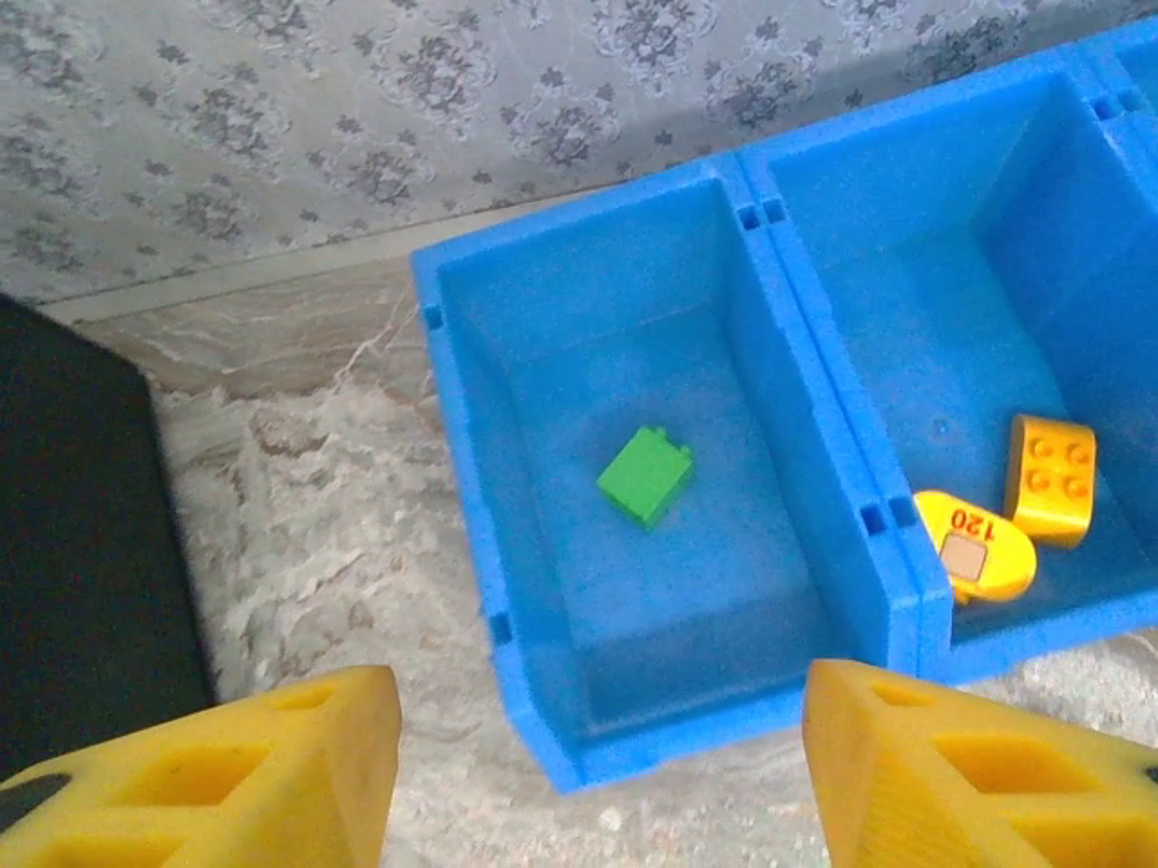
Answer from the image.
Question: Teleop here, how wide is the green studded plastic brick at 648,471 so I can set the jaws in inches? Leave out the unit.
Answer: 1.3

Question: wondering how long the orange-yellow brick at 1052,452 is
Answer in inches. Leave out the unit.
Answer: 2.3

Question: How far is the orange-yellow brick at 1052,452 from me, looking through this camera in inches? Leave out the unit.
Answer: 13.3

